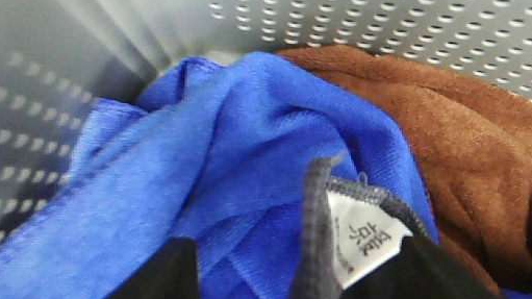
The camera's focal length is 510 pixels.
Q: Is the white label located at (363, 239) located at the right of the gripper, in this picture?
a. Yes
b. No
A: a
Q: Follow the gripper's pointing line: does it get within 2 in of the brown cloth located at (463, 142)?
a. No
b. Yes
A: a
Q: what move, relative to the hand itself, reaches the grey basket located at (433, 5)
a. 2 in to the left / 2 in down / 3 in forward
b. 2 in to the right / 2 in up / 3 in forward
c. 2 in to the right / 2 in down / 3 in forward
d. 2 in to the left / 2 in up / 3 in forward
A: b
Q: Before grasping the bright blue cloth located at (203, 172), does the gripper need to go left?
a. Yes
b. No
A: a
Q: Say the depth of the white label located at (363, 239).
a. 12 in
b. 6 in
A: b
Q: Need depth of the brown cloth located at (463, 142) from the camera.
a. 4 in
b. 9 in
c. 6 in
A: b
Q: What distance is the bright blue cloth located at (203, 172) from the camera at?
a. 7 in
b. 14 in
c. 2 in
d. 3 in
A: a
